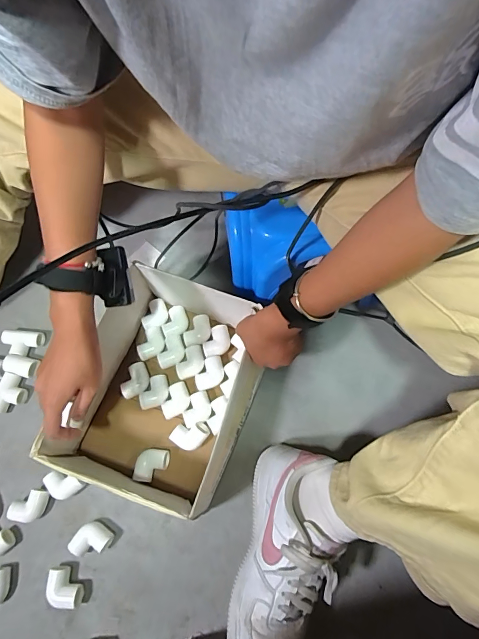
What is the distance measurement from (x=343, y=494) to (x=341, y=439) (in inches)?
6.99

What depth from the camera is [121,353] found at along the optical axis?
0.604 metres

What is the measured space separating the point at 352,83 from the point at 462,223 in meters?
0.118

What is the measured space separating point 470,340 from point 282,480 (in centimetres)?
27.3

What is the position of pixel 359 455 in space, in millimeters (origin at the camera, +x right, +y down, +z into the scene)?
(130, 148, 412)

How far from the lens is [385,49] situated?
0.546ft

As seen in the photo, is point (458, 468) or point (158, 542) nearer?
point (458, 468)

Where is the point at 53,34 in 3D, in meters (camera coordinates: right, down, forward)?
(-0.113, -0.173, 0.230)

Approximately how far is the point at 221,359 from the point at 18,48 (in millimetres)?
441

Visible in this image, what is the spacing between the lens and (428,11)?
145mm

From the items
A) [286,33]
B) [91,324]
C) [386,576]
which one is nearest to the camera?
[286,33]

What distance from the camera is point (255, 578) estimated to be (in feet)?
1.413

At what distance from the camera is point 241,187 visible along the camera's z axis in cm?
45.5

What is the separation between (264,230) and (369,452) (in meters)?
0.295

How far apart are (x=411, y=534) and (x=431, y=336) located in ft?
0.538

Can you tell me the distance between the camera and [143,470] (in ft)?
1.763

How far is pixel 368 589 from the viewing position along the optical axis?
0.505m

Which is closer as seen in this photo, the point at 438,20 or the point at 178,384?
the point at 438,20

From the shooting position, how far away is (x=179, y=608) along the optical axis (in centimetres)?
49.6

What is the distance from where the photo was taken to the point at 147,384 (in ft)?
1.941

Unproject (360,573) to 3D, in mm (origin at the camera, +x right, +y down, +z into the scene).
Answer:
(161, 338, 503)

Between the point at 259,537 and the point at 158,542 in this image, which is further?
the point at 158,542

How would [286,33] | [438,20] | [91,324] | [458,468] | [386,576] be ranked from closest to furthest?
[438,20] < [286,33] < [458,468] < [91,324] < [386,576]
